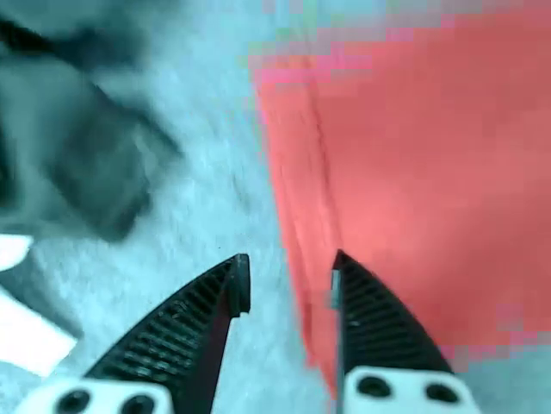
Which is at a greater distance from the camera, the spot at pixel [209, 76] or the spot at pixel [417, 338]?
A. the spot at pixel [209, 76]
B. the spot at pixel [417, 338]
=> A.
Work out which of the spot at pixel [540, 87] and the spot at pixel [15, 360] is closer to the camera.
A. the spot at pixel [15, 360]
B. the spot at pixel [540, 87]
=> B.
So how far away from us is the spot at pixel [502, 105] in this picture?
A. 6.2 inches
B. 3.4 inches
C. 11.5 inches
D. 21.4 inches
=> A.
